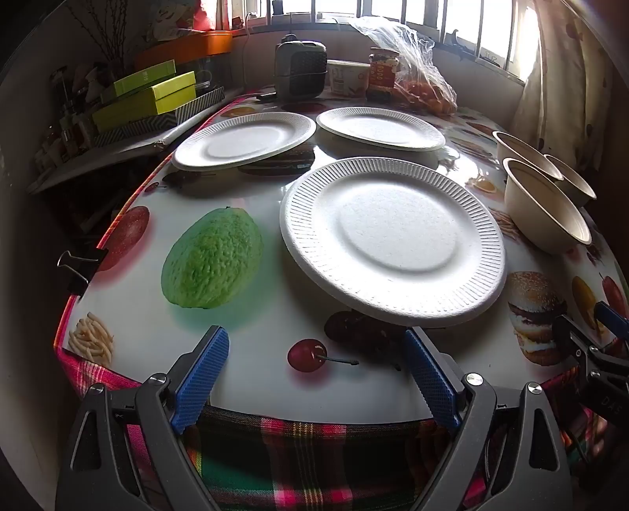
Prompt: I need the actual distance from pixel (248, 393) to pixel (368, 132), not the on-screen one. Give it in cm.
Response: 31.3 centimetres

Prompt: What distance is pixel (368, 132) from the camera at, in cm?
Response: 28.0 centimetres

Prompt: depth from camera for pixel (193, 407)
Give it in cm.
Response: 6.8 centimetres

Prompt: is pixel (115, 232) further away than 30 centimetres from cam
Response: no

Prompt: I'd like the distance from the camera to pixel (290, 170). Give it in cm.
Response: 22.2 centimetres

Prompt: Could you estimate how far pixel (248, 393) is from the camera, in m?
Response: 0.102 metres

